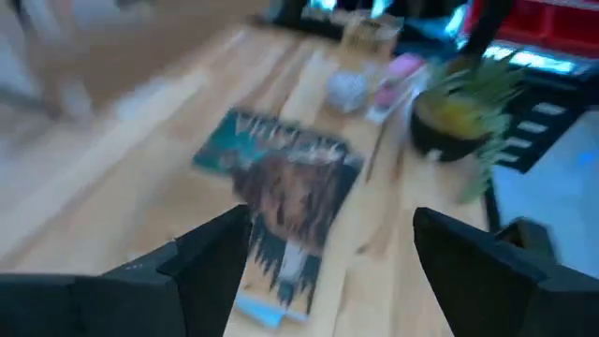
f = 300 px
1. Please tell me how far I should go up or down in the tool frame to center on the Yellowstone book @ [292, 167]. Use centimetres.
5.5 down
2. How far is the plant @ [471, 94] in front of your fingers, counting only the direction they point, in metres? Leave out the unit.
0.282
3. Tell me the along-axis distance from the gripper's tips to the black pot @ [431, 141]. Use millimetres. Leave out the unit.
279
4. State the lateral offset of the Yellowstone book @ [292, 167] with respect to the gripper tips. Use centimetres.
2.2 to the left
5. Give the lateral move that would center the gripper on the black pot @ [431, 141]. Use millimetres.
154 to the right
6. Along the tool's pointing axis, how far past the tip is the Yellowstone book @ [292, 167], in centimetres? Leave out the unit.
22.2
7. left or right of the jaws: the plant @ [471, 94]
right
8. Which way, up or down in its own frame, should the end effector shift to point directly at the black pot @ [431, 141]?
down
